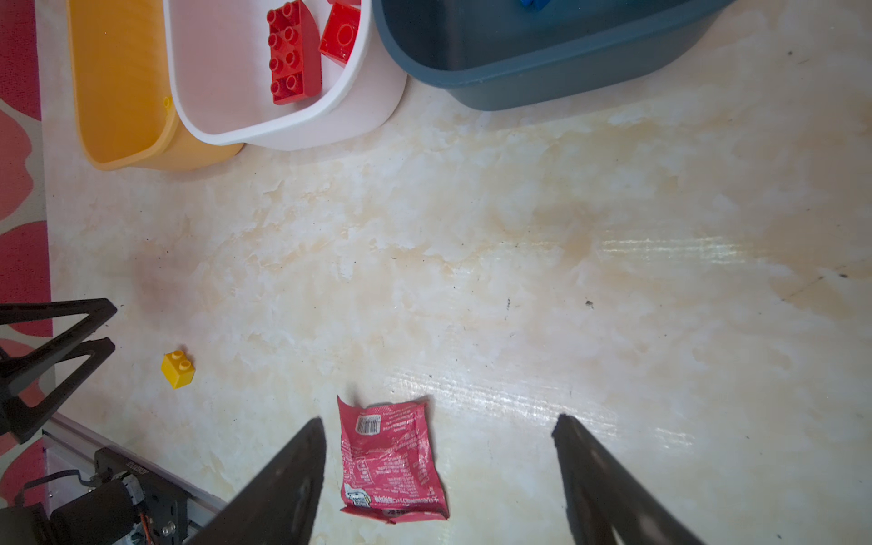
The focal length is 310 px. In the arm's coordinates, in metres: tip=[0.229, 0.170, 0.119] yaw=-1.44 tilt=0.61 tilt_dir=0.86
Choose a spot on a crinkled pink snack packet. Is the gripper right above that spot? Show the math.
Crinkled pink snack packet: pixel (392, 487)
Where the gripper would land: (509, 342)
Error right in the image ≈ -0.078 m
Error up in the image ≈ -0.101 m
Image right, in the arm's axes = (cos(yaw), sin(yaw)) = (cos(-1.44), sin(-1.44)) = (0.130, -0.991)
Image up, in the arm's axes = (-sin(yaw), cos(yaw)) = (0.991, 0.130)
Move = error right · image right + error up · image up = -0.078 · (0.130, -0.991) + (-0.101) · (0.991, 0.130) = (-0.110, 0.064) m
Target = tip + move = (0.229, 0.170) + (-0.110, 0.064) = (0.119, 0.234) m
Distance to move = √((-0.110)² + 0.064²) = 0.127 m
Lined up (within 0.02 m)? 0.127 ≥ 0.02, so no
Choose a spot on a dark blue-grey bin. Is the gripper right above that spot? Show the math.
Dark blue-grey bin: pixel (637, 38)
Where the gripper would land: (509, 342)
Error right in the image ≈ 0.057 m
Error up in the image ≈ 0.122 m
Image right, in the arm's axes = (cos(yaw), sin(yaw)) = (cos(-1.44), sin(-1.44)) = (0.130, -0.991)
Image up, in the arm's axes = (-sin(yaw), cos(yaw)) = (0.991, 0.130)
Move = error right · image right + error up · image up = 0.057 · (0.130, -0.991) + 0.122 · (0.991, 0.130) = (0.128, -0.041) m
Target = tip + move = (0.229, 0.170) + (0.128, -0.041) = (0.357, 0.129) m
Distance to move = √(0.128² + (-0.041)²) = 0.134 m
Lined up (within 0.02 m)? 0.134 ≥ 0.02, so no
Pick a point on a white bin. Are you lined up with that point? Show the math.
White bin: pixel (216, 31)
Where the gripper would land: (509, 342)
Error right in the image ≈ -0.211 m
Error up in the image ≈ 0.210 m
Image right, in the arm's axes = (cos(yaw), sin(yaw)) = (cos(-1.44), sin(-1.44)) = (0.130, -0.991)
Image up, in the arm's axes = (-sin(yaw), cos(yaw)) = (0.991, 0.130)
Move = error right · image right + error up · image up = -0.211 · (0.130, -0.991) + 0.210 · (0.991, 0.130) = (0.181, 0.236) m
Target = tip + move = (0.229, 0.170) + (0.181, 0.236) = (0.410, 0.406) m
Distance to move = √(0.181² + 0.236²) = 0.297 m
Lined up (within 0.02 m)? 0.297 ≥ 0.02, so no
